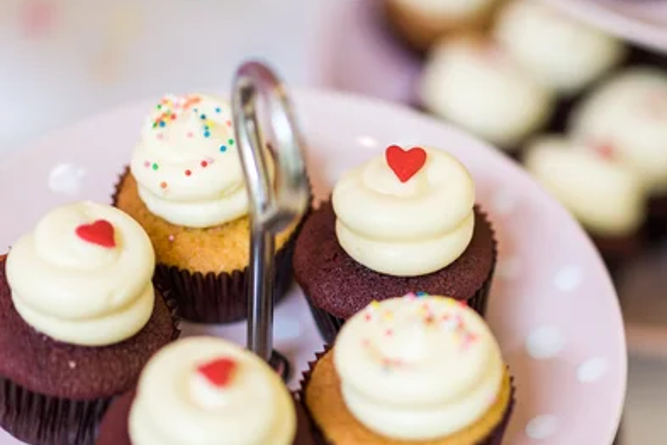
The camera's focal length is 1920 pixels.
(1) Estimate how far from the lens the white frosting swirl near (x=418, y=367) is.
Solution: 41.7 centimeters.
(2) Taking depth into account, what's the distance between the spot at (x=445, y=226) and the white frosting swirl near (x=418, y=367)?
Solution: 4.6 centimeters.
(3) Camera-to-spot at (x=445, y=226) range?
Solution: 45.0 centimeters.
(4) Please report the distance between the lens and the spot at (x=204, y=58).
Solution: 79.9 centimeters.
(5) The spot at (x=170, y=172) — depth?
Solution: 45.5 centimeters.
(6) Estimate the distance between the camera and the spot at (x=555, y=423).
Solution: 44.7 centimeters.
